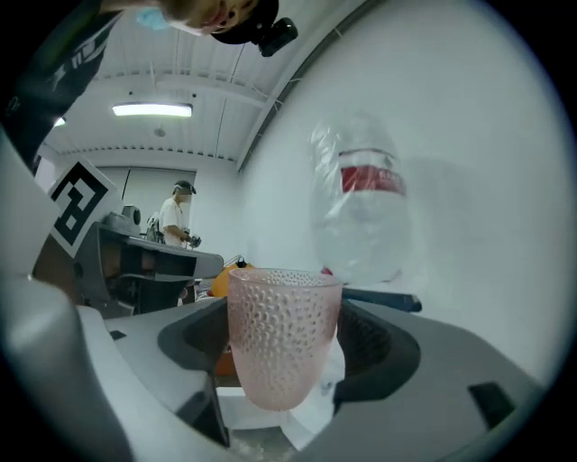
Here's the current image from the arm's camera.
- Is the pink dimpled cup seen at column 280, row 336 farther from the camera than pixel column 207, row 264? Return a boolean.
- False
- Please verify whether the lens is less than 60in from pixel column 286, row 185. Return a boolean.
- True
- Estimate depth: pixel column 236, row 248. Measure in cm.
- 261.2cm
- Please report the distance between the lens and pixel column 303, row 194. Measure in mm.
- 879mm
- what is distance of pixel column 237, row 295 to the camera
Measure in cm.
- 6.7cm
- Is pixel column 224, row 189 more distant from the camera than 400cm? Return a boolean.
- False
